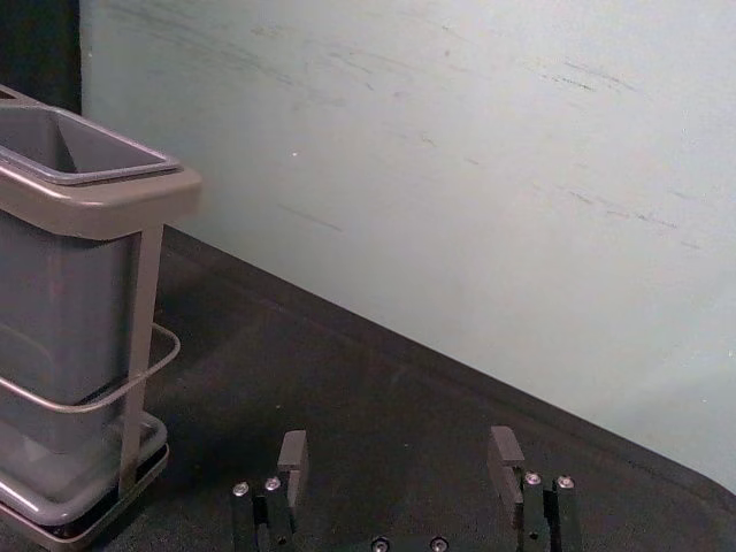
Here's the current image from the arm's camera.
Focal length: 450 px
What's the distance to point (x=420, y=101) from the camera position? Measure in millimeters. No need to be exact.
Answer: 642
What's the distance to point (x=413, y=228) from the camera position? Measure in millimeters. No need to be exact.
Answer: 711
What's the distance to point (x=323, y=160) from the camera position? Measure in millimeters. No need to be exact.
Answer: 717
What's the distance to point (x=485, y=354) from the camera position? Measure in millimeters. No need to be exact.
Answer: 749
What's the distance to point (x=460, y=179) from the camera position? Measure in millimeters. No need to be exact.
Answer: 663
